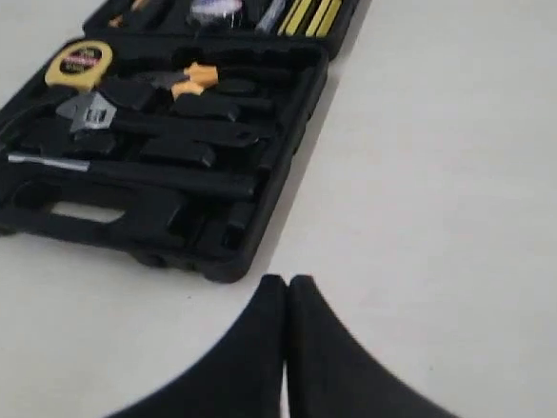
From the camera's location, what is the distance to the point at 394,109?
34.0 cm

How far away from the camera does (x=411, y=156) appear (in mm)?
310

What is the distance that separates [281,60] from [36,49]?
0.309 m

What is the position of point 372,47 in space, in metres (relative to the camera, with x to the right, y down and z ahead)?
(0.079, -0.136, 0.391)

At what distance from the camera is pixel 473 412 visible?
0.686ft

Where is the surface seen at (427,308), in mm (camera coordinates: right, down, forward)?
(76, 51, 242)

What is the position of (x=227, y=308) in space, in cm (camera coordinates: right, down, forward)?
(-2.9, 5.6, 26.4)

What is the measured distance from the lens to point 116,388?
24.7 centimetres

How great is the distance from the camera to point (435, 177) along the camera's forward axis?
29.5 cm

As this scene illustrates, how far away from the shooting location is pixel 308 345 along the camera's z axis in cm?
8.3

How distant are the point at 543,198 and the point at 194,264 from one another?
201mm

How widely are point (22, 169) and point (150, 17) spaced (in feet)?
0.614

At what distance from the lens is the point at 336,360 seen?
7.8 cm

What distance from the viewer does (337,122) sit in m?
0.343

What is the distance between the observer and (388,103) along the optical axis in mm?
346

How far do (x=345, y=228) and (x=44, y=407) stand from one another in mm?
188

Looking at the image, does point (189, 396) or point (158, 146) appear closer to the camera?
point (189, 396)

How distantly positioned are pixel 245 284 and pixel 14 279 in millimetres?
156

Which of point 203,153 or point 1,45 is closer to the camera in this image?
point 203,153

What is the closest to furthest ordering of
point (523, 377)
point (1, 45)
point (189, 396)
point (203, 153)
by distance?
point (189, 396) → point (523, 377) → point (203, 153) → point (1, 45)

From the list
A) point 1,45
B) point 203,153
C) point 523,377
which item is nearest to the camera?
point 523,377

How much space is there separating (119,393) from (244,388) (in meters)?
0.205
